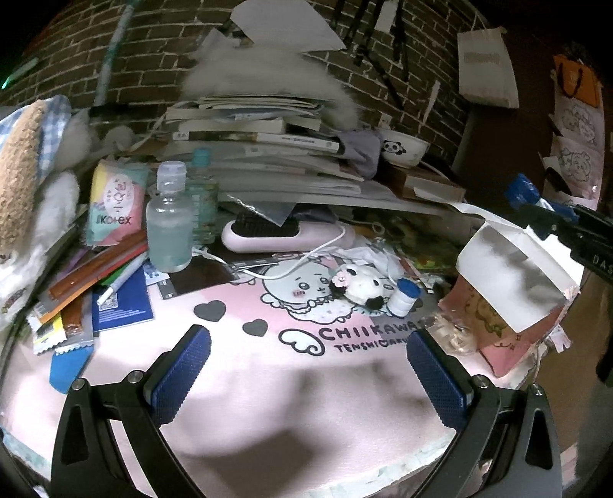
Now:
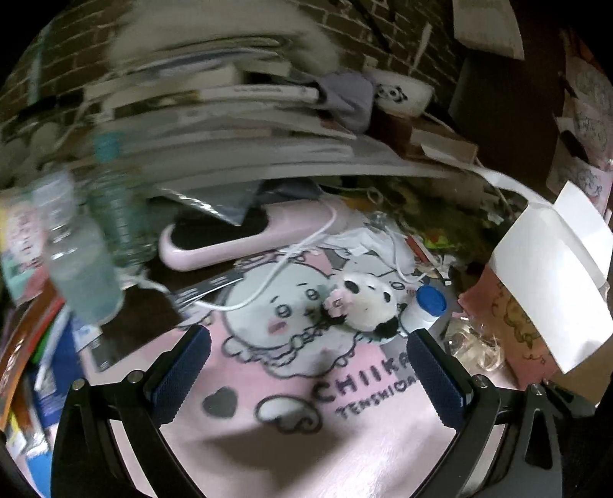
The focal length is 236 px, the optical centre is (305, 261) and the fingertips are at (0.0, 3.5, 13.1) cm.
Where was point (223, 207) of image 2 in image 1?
[270, 214]
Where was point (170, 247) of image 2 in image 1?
[230, 233]
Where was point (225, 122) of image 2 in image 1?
[275, 160]
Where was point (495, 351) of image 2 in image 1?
[466, 337]
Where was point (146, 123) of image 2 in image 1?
[219, 149]
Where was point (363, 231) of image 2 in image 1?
[366, 249]
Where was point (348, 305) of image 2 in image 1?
[348, 282]
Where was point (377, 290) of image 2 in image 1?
[369, 277]
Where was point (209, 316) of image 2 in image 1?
[253, 280]
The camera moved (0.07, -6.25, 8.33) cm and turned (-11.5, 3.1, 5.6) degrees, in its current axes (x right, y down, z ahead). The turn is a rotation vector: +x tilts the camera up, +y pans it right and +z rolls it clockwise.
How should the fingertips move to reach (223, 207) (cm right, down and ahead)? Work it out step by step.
Match in image 1: (270, 214)
Lens distortion: small
Corrected for the turn = (270, 214) rotated by (11.5, -3.1, -5.6) degrees = (247, 166)
Shift in y = 166 - 207 = -41 px
Pixels from centre = 166 - 261 = -95 px
Depth = (focal length * move down - pixels from centre * move ahead) / shift = (236 * (-6.25) - (-95) * 8.33) / (-41) = (-1475 - (-791.35)) / (-41) = -683.65 / (-41) = 16.7 cm
Right of the camera ≈ -6.2 cm
Down from the camera ≈ -4.1 cm
Offset = (right, down, depth) - fingertips = (-6.2, -4.1, 16.7) - (0.0, 3.5, 13.1) = (-6.2, -7.6, 3.6) cm
Between the fingers? no
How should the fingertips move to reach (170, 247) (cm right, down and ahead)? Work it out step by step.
Match in image 1: (230, 233)
Lens distortion: significant, but it mostly cancels in the depth
Corrected for the turn = (230, 233) rotated by (11.5, -3.1, -5.6) degrees = (207, 191)
Shift in y = 191 - 247 = -56 px
Pixels from centre = 191 - 261 = -70 px
Depth = (focal length * move down - pixels from centre * move ahead) / shift = (236 * (-6.25) - (-70) * 8.33) / (-56) = (-1475 - (-583.1)) / (-56) = -891.9 / (-56) = 15.9 cm
Right of the camera ≈ -10.3 cm
Down from the camera ≈ -1.1 cm
Offset = (right, down, depth) - fingertips = (-10.3, -1.1, 15.9) - (0.0, 3.5, 13.1) = (-10.3, -4.6, 2.8) cm
Between the fingers? no
